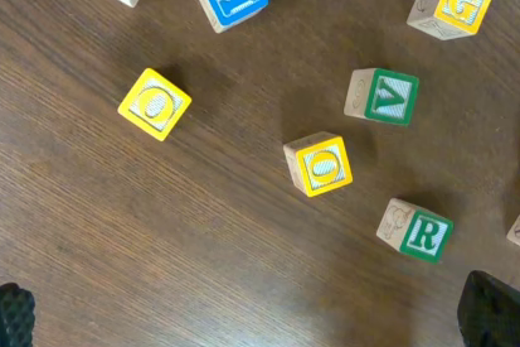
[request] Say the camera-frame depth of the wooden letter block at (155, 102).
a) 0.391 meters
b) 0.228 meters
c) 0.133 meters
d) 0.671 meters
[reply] b
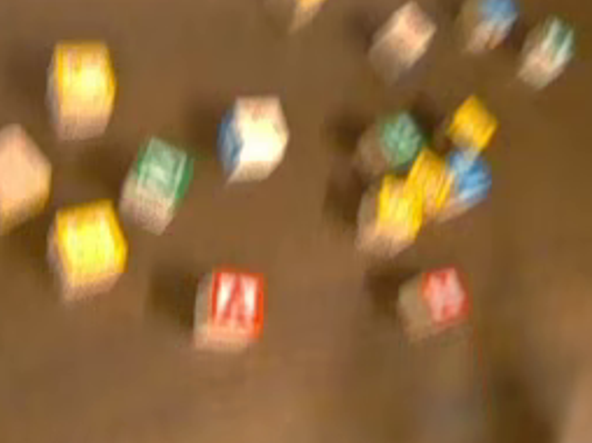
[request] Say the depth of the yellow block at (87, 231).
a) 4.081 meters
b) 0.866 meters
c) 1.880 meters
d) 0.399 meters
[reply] d
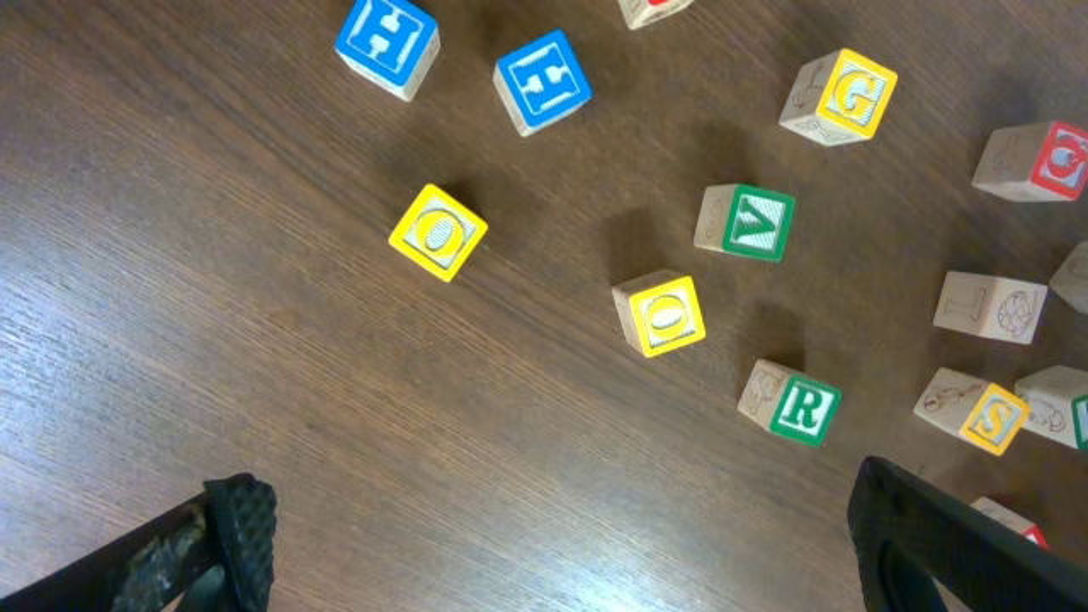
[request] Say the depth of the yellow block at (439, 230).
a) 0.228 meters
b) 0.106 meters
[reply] a
